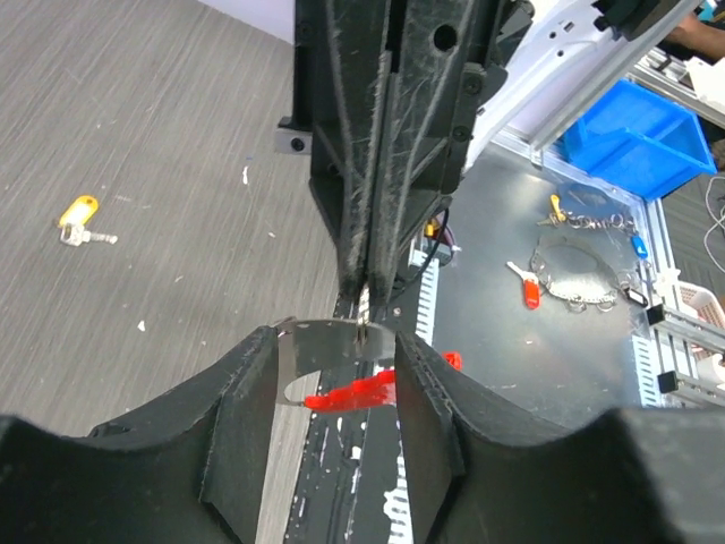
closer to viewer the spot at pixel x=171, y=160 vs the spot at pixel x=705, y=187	The spot at pixel x=171, y=160.
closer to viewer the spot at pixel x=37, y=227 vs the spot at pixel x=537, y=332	The spot at pixel x=37, y=227.
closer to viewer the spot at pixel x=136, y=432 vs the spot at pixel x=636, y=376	The spot at pixel x=136, y=432.
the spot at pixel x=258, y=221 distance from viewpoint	591 mm.
